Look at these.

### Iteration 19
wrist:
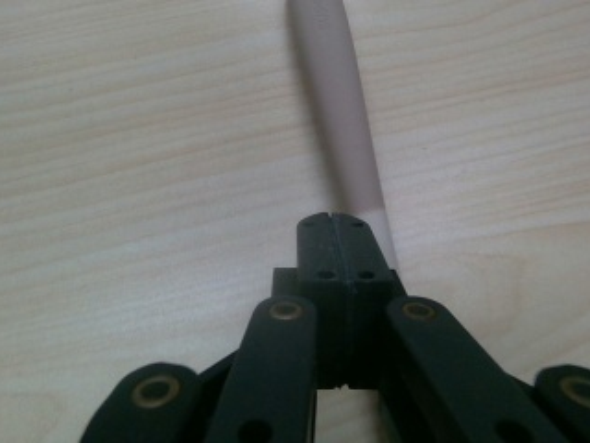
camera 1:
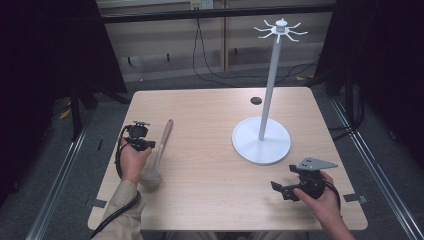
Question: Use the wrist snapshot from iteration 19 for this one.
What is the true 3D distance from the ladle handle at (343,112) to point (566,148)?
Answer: The estimated distance from point (566,148) to the ladle handle at (343,112) is 9.5 cm.


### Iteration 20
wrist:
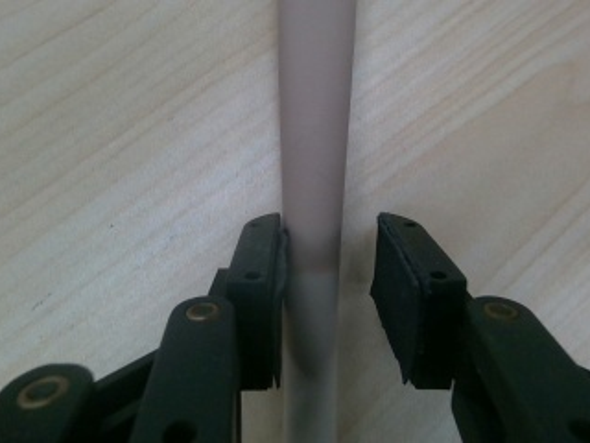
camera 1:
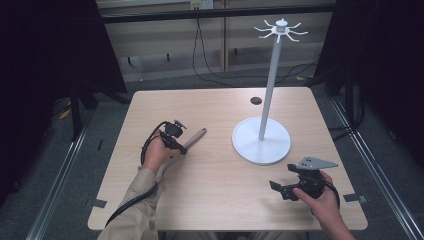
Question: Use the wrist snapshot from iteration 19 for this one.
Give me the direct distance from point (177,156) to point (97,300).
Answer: Going straight from point (177,156) to point (97,300) covers 6.0 cm.

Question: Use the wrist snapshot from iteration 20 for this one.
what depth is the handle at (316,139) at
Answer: The distance between the lens and the handle at (316,139) is 9.1 cm.

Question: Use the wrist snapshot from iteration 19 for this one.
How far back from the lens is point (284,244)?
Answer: The estimated depth of point (284,244) from the camera is 14.5 cm.

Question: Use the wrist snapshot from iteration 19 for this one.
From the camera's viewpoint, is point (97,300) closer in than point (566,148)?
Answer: Yes.

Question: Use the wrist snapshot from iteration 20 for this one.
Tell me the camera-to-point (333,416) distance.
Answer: Looking through the camera, point (333,416) is about 9.8 cm away.

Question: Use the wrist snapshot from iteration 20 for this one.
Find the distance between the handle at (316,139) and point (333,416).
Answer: The segment joining the handle at (316,139) and point (333,416) has a length of 6.7 cm.

